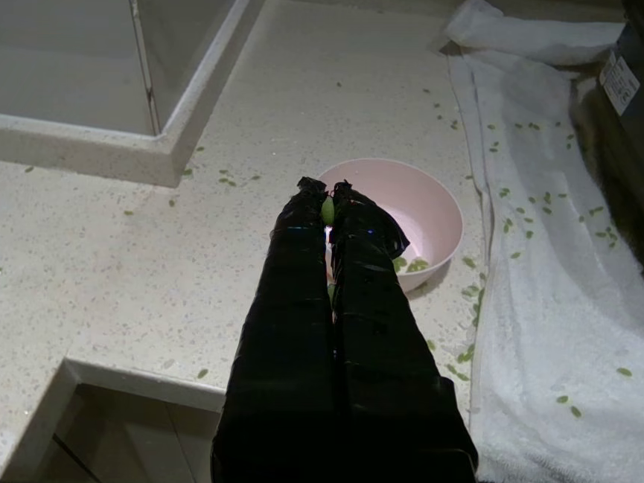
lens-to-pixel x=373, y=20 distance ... 657 millimetres
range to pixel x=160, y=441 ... 400 millimetres
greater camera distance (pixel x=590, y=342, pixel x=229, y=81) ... pixel x=229, y=81
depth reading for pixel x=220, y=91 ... 515 millimetres
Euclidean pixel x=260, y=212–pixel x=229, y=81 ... 204 millimetres
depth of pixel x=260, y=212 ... 413 millimetres
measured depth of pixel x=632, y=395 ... 338 millimetres
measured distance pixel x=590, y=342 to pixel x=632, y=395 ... 40 millimetres
